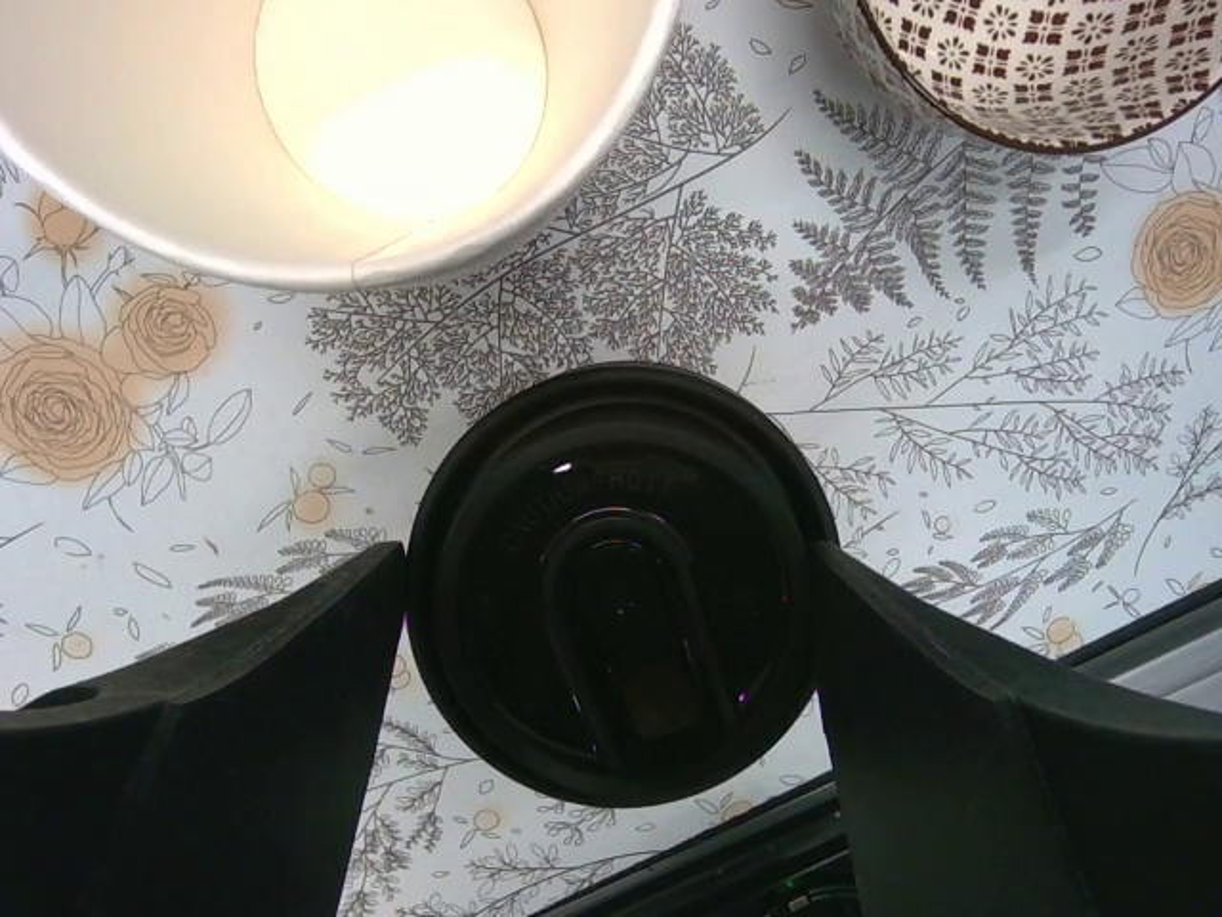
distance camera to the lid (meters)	0.138
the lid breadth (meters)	0.078
